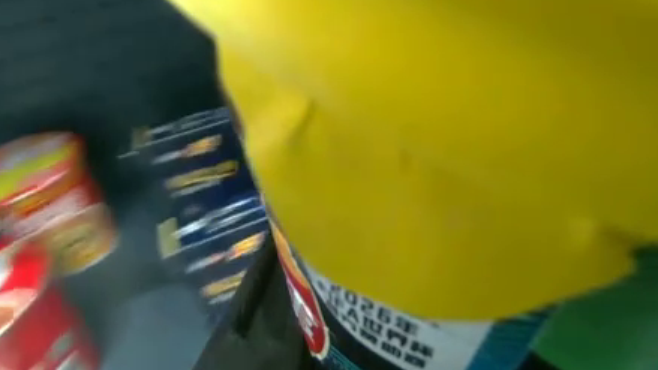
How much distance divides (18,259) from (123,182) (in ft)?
0.718

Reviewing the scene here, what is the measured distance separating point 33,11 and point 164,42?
112mm

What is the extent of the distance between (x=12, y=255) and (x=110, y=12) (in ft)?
0.864

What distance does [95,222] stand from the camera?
45.6 cm

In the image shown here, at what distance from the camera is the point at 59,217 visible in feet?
1.395

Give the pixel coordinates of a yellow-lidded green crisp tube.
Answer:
[493,137]

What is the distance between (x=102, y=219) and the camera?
47.1cm

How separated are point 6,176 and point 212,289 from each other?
211mm

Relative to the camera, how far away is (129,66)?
21.04 inches

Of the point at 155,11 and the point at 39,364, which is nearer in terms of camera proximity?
the point at 39,364

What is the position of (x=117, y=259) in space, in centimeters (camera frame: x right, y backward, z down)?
(-19.5, -47.0, 7.1)

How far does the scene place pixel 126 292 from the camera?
43.9 cm

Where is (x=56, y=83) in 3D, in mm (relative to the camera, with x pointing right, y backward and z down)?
(-276, -530, -103)

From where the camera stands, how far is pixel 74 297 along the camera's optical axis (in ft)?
1.453

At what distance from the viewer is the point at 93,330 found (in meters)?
0.414

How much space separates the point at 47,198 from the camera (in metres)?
0.413
